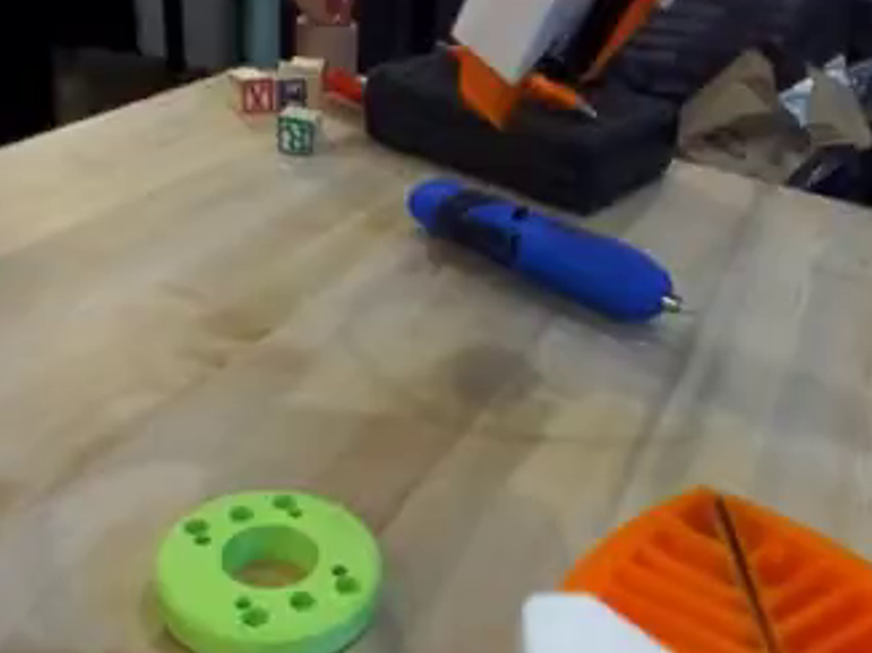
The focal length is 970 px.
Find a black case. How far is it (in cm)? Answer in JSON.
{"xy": [571, 159], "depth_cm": 75.7}
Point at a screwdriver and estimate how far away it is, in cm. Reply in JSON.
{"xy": [581, 263], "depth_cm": 62.3}
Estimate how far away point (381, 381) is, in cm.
54.1
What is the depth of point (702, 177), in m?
0.900
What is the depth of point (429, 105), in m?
0.808
